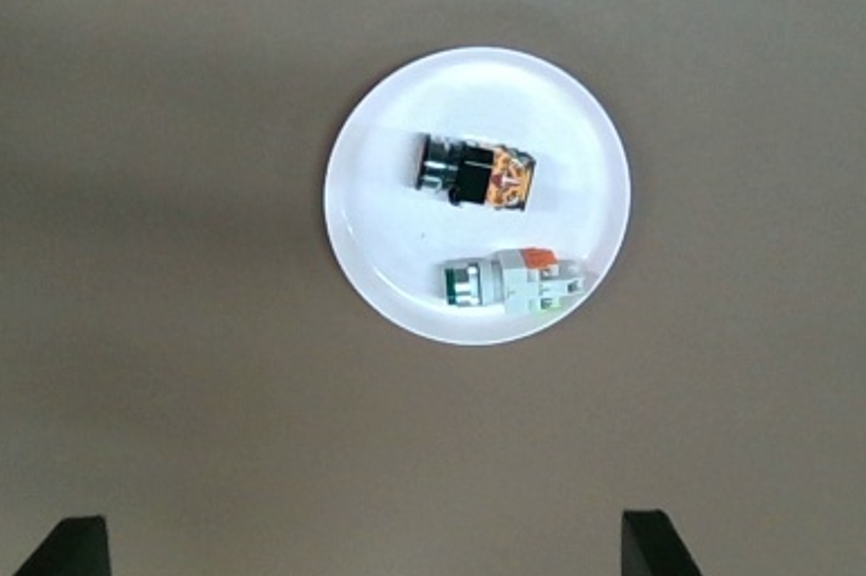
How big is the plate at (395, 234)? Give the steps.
Physical size ~ 18.4 cm
Edges: (326, 196), (629, 196)
Size in the image = 629 - 326 = 303 px
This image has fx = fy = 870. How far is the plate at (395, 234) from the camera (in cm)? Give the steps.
Distance from the camera = focal length * physical size / size in the image = 870 * 18.4 / 303 = 52.8 cm
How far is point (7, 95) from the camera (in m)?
0.520
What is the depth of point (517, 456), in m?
0.584
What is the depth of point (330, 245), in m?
0.547
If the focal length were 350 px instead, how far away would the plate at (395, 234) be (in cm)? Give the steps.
Distance from the camera = focal length * physical size / size in the image = 350 * 18.4 / 303 = 21.3 cm
